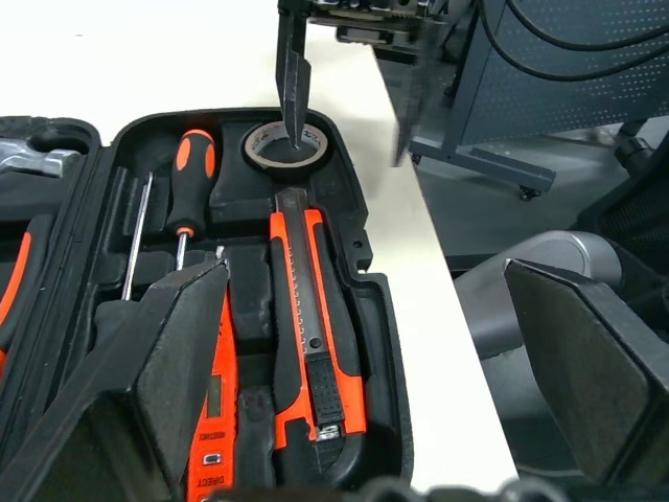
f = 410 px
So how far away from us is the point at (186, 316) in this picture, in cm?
7.7
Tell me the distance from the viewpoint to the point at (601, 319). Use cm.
6.9
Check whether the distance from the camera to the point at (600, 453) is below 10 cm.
yep
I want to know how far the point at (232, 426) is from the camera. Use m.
0.161
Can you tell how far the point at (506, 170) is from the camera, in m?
1.240
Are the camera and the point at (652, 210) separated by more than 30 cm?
yep
